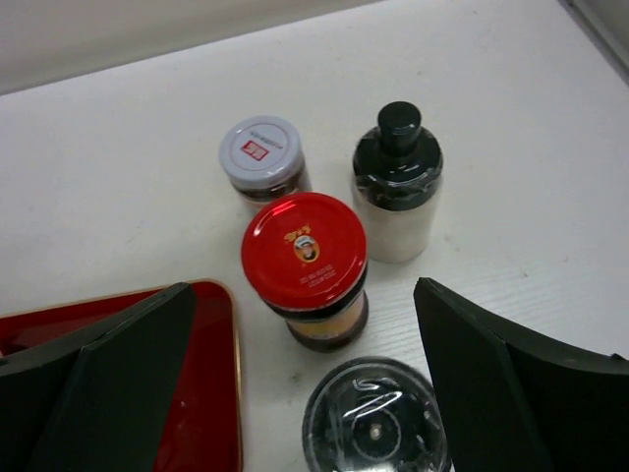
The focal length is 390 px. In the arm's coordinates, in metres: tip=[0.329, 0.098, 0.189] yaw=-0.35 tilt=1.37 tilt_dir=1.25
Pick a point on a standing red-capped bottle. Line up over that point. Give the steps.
Standing red-capped bottle: at (305, 259)
Going straight down, the gripper lands at: (343, 369)
Offset right in the picture ≈ -0.005 m
Offset up in the picture ≈ 0.029 m
Picture right, in the arm's axes = (cos(yaw), sin(yaw)) = (cos(-0.35), sin(-0.35)) = (0.939, -0.343)
Picture up, in the arm's axes = (-sin(yaw), cos(yaw)) = (0.343, 0.939)
Move = offset right × picture right + offset up × picture up = -0.005 × (0.939, -0.343) + 0.029 × (0.343, 0.939) = (0.005, 0.029) m
Goal = tip + move = (0.329, 0.098) + (0.005, 0.029) = (0.334, 0.127) m
Distance to move = √(0.005² + 0.029²) = 0.029 m
Lined up to begin with (within 0.02 m)? 0.029 ≥ 0.02, so no
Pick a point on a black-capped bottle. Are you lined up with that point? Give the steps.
Black-capped bottle: at (397, 187)
Going straight down, the gripper lands at: (343, 369)
Offset right in the picture ≈ 0.046 m
Offset up in the picture ≈ 0.086 m
Picture right, in the arm's axes = (cos(yaw), sin(yaw)) = (cos(-0.35), sin(-0.35)) = (0.939, -0.343)
Picture up, in the arm's axes = (-sin(yaw), cos(yaw)) = (0.343, 0.939)
Move = offset right × picture right + offset up × picture up = 0.046 × (0.939, -0.343) + 0.086 × (0.343, 0.939) = (0.073, 0.065) m
Goal = tip + move = (0.329, 0.098) + (0.073, 0.065) = (0.402, 0.163) m
Distance to move = √(0.073² + 0.065²) = 0.098 m
Lined up (within 0.02 m)? 0.098 ≥ 0.02, so no
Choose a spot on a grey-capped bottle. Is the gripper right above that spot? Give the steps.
Grey-capped bottle: at (259, 156)
Going straight down, the gripper lands at: (343, 369)
Offset right in the picture ≈ -0.046 m
Offset up in the picture ≈ 0.131 m
Picture right, in the arm's axes = (cos(yaw), sin(yaw)) = (cos(-0.35), sin(-0.35)) = (0.939, -0.343)
Picture up, in the arm's axes = (-sin(yaw), cos(yaw)) = (0.343, 0.939)
Move = offset right × picture right + offset up × picture up = -0.046 × (0.939, -0.343) + 0.131 × (0.343, 0.939) = (0.002, 0.139) m
Goal = tip + move = (0.329, 0.098) + (0.002, 0.139) = (0.331, 0.237) m
Distance to move = √(0.002² + 0.139²) = 0.139 m
Lined up (within 0.02 m)? 0.139 ≥ 0.02, so no
